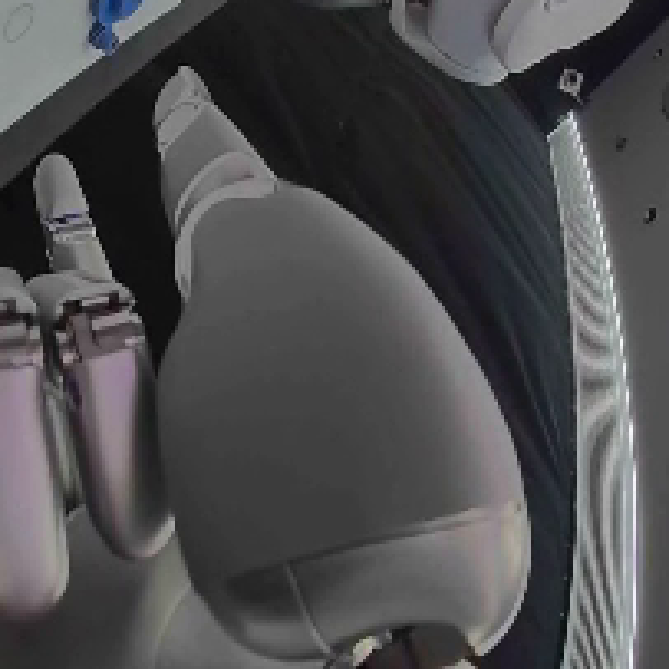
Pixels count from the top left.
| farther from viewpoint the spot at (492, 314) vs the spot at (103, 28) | The spot at (492, 314) |
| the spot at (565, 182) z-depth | 2.77 meters |
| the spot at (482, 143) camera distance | 2.02 meters |
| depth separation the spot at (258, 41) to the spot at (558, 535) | 0.36 meters |
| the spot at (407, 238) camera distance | 1.28 meters |
